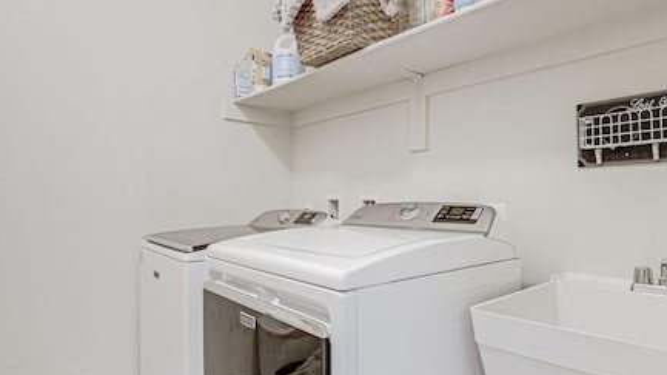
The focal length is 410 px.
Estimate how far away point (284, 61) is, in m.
2.039
